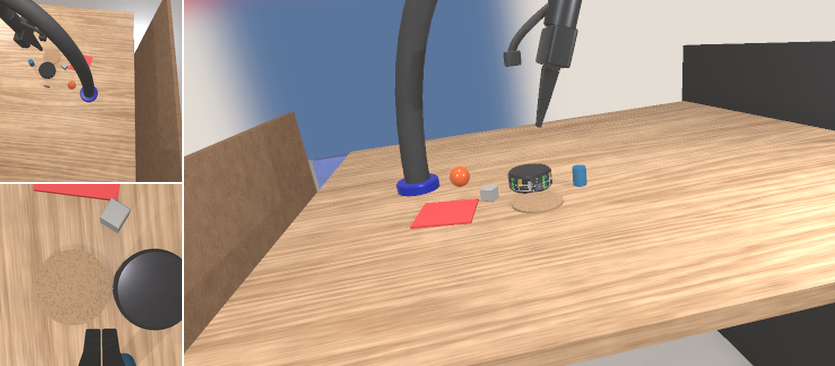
Of the spot at (67, 356) and the can seen at (154, 289), nearest the camera position is the can seen at (154, 289).
The cube seen at (115, 215) and the spot at (150, 352) sit about 17 centimeters from each other.
From the look of it, the coaster seen at (73, 287) is 23 centimeters from the camera.
distance from the can seen at (154, 289) to the spot at (6, 272) is roughly 17 centimeters
The spot at (150, 352) appears at a camera distance of 23 centimeters.
Measured from the camera, the cube seen at (115, 215) is 20 centimeters away.
